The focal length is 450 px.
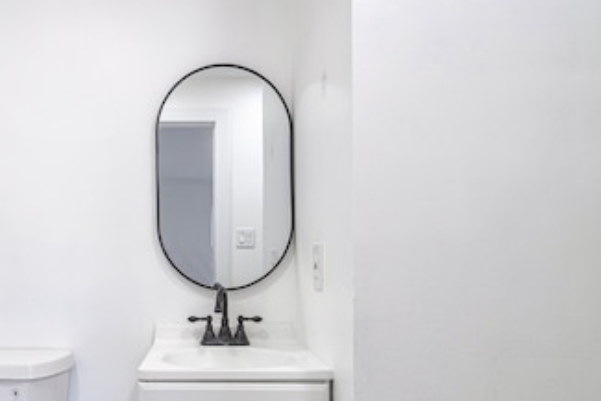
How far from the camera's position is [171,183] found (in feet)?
4.88

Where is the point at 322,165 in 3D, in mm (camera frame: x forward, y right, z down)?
(1236, 40, -82)

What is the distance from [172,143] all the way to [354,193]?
763 millimetres

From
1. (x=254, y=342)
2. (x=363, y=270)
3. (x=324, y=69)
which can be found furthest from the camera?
(x=254, y=342)

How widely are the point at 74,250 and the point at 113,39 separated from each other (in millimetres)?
725

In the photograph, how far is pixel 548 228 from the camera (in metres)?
1.08

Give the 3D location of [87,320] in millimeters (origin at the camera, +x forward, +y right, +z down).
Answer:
(1364, -715, 401)

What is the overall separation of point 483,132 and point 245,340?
2.83ft

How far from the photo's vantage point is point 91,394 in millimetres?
1321

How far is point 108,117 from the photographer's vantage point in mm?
1475

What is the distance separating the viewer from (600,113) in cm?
114

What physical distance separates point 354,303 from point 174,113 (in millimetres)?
924

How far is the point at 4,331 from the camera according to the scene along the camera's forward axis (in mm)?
1284

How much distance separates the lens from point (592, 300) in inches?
42.6

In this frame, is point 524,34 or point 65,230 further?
point 65,230

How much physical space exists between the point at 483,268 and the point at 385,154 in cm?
31

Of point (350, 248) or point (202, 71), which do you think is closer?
point (350, 248)

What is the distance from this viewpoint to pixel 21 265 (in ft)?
4.38

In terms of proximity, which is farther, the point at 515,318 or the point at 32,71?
the point at 32,71

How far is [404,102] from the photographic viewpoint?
1034 mm

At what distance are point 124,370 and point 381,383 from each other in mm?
875

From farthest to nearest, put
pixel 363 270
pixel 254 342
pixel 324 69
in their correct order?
pixel 254 342 > pixel 324 69 > pixel 363 270

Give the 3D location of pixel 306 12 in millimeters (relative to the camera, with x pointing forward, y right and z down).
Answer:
(1453, -10, -536)
